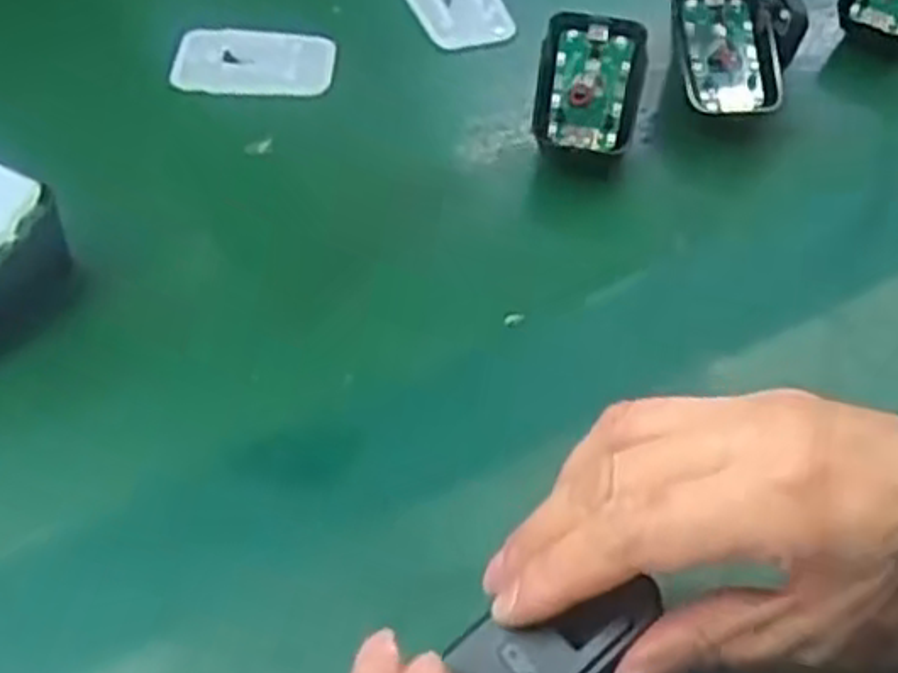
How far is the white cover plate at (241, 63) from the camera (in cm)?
48.0
